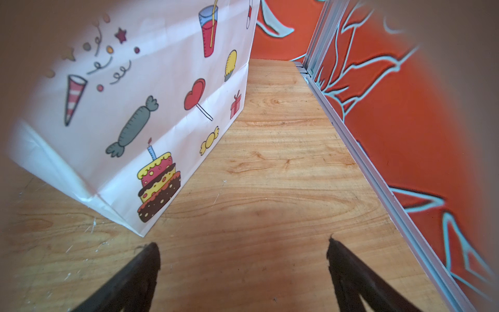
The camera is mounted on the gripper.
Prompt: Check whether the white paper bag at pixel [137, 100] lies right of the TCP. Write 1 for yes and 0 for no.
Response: 0

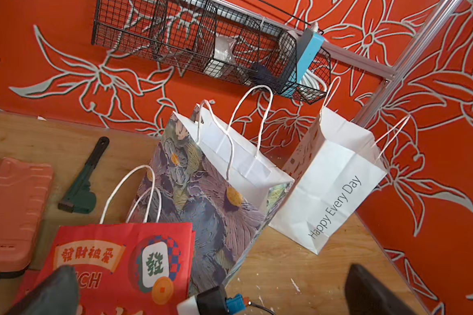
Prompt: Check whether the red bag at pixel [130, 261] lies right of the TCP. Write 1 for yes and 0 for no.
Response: 0

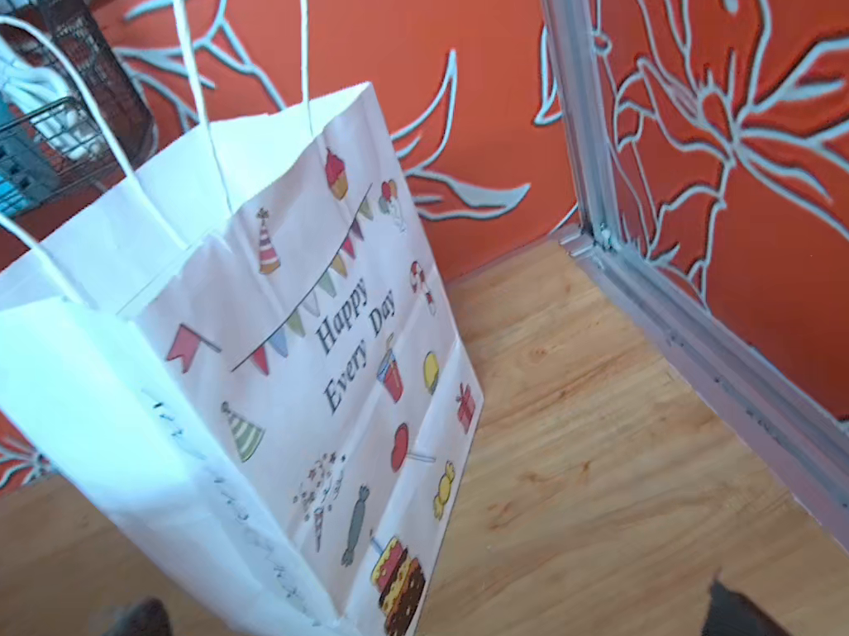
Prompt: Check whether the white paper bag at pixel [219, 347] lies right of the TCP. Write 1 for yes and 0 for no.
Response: 0

